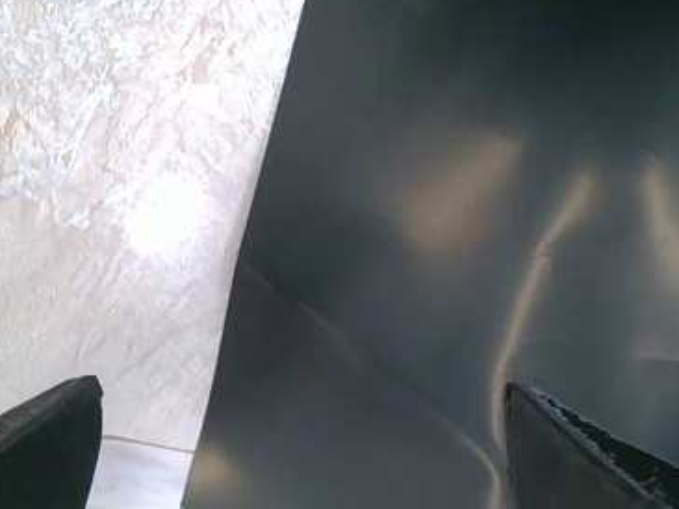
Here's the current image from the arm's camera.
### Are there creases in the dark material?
Yes, several are visible.

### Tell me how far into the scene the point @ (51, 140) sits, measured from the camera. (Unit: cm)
roughly 23.9 cm

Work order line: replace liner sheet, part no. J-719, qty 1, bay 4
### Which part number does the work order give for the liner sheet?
The liner sheet's part number is J-719.

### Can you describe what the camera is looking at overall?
A dark, slightly shiny sheet with creases covers most of the right side of the view. To its left is a pale, textured tile-like surface with a bright glare spot. Dark gripper fingers poke in at the two lower corners.

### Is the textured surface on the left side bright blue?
No, it's pale, off-white to beige.

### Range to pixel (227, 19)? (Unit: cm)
roughly 23.6 cm

